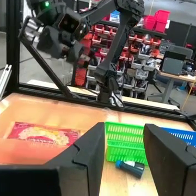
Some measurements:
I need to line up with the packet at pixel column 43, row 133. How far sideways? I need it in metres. 0.159 m left
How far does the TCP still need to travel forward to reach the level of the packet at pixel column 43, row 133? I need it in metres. 0.261 m
